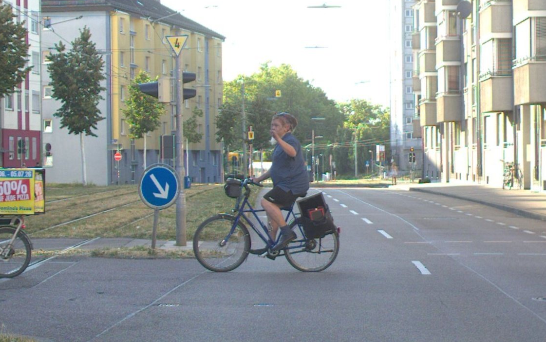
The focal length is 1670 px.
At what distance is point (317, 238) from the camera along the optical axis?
69.3ft

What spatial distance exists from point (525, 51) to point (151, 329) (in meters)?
50.5

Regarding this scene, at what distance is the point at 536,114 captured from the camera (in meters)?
61.2

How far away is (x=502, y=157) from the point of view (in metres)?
71.5

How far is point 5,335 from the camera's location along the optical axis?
42.2 feet

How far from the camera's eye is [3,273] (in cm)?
2054

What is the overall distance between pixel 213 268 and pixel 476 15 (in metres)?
56.5

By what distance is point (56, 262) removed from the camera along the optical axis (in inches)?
882

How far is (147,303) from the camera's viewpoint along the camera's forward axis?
54.9 ft

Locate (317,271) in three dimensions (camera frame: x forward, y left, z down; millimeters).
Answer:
(21341, -575, 1277)

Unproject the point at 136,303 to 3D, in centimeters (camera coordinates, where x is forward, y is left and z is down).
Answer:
(1675, 137, 131)

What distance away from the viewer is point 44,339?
480 inches

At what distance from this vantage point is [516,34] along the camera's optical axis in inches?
2481

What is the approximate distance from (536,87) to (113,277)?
1451 inches

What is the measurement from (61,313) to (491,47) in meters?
60.5

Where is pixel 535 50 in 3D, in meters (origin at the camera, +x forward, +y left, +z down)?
(55.48, -8.75, -3.99)
